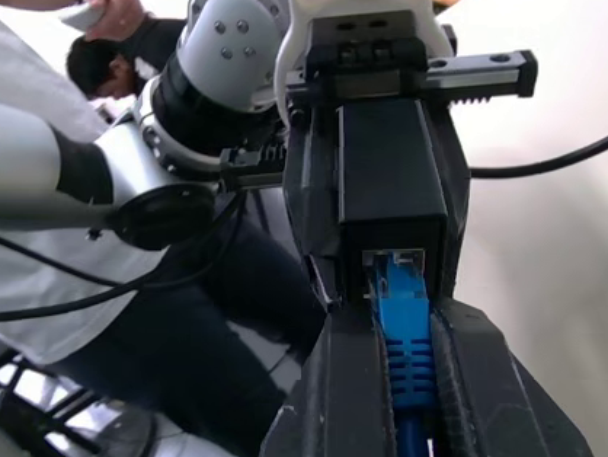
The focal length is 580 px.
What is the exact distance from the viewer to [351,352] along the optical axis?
0.072 metres

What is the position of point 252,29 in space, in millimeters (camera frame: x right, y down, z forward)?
(-22, -86, 257)

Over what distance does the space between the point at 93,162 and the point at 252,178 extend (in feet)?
0.532

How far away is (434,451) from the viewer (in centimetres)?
7.4

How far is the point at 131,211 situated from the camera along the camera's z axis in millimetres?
333

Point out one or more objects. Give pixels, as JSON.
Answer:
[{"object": "bright-blue Ethernet cable", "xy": [405, 351]}]

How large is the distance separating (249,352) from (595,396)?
664 mm

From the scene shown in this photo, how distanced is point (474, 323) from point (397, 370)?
0.013 metres

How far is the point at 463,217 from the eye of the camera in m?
0.131

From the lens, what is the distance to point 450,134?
0.154 meters

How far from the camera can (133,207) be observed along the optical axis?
1.086 feet

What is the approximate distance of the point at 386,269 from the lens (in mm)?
102

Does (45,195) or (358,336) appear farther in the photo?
(45,195)

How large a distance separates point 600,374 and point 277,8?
202 mm

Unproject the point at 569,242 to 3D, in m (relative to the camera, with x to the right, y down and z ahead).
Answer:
(0.128, 0.006, 0.268)

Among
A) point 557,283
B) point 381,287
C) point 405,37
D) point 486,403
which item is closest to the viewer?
point 486,403

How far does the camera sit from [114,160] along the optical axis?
0.337 m

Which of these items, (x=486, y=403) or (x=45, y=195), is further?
(x=45, y=195)
